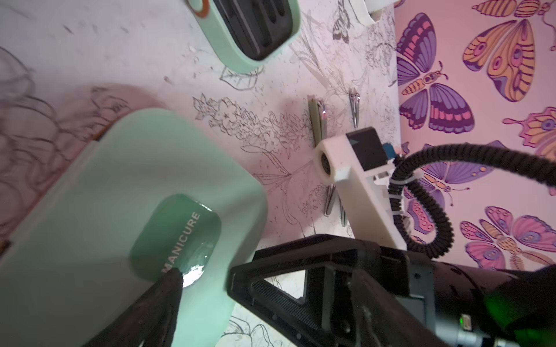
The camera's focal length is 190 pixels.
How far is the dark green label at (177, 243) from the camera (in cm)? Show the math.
True size: about 3.9 cm
Opposite edges: (145, 226), (208, 260)
Size in pixels = sqrt((208 - 145)^2 + (260 - 226)^2) = 72 px
Depth = focal length * true size / size in pixels = 190 * 3.9 / 72 = 10.3 cm
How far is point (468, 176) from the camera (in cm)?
50.5
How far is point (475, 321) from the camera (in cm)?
11.6
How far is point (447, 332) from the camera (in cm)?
11.2
